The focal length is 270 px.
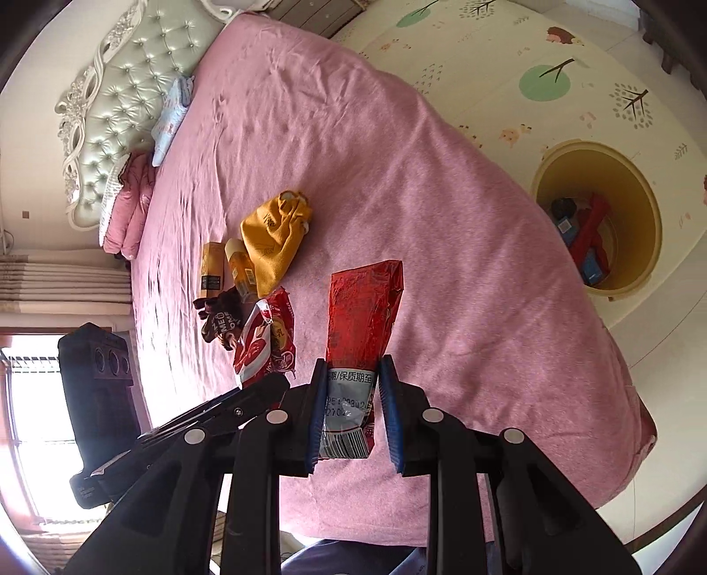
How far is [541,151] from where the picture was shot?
540mm

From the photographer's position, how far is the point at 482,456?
0.212ft

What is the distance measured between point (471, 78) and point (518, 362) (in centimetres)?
95.6

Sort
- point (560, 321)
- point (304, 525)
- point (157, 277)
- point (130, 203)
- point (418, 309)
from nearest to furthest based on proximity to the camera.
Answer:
point (560, 321)
point (418, 309)
point (304, 525)
point (157, 277)
point (130, 203)

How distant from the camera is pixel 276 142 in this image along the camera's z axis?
388 mm

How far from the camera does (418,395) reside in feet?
0.30

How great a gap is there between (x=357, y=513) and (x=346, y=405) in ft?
0.86

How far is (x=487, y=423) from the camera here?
0.19 metres

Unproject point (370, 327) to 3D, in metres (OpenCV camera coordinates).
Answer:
(0.008, 0.014, 0.122)

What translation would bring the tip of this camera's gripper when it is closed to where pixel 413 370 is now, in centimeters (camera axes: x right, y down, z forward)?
(5.6, 3.2, 11.1)

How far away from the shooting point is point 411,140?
0.811ft

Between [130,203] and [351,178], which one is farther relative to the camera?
[130,203]

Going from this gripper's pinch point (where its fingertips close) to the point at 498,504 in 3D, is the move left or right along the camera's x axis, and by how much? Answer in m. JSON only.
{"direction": "right", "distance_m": 0.040}

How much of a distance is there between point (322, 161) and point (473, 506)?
0.36 m

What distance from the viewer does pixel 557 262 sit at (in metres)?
0.17

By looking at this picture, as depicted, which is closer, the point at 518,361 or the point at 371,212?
the point at 518,361

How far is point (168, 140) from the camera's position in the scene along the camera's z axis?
3.370 feet

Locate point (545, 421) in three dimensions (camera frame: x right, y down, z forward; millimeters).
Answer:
(152, 97, 157)

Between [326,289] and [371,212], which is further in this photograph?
[326,289]

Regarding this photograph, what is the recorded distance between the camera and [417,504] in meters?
0.20

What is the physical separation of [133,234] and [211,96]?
1178mm

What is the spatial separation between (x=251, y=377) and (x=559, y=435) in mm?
232

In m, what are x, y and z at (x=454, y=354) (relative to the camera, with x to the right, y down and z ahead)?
(0.087, 0.048, 0.215)

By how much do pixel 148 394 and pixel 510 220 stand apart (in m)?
1.78

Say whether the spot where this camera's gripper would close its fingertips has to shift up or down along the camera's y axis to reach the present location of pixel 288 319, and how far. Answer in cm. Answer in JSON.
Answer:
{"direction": "up", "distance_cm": 2.2}

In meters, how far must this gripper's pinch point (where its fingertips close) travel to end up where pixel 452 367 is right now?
0.12

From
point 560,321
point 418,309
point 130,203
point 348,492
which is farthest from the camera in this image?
point 130,203
